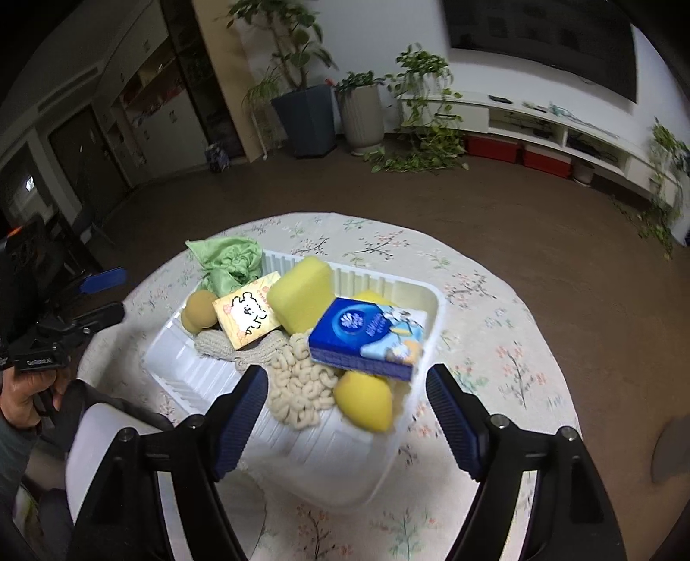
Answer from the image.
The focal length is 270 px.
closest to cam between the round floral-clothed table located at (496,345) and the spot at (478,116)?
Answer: In the depth comparison of the round floral-clothed table located at (496,345) and the spot at (478,116), the closer one is the round floral-clothed table located at (496,345).
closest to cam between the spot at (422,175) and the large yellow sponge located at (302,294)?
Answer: In the depth comparison of the spot at (422,175) and the large yellow sponge located at (302,294), the closer one is the large yellow sponge located at (302,294).
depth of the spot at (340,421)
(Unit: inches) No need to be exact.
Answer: In camera coordinates, the spot at (340,421) has a depth of 8 inches.
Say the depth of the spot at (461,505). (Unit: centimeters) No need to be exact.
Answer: From the lens, the spot at (461,505) is about 13 centimeters away.
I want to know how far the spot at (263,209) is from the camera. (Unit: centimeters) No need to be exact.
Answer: Measured from the camera, the spot at (263,209) is 141 centimeters away.
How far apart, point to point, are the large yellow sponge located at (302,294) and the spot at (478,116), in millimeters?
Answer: The estimated distance from the spot at (478,116) to the large yellow sponge located at (302,294) is 1535 millimeters.
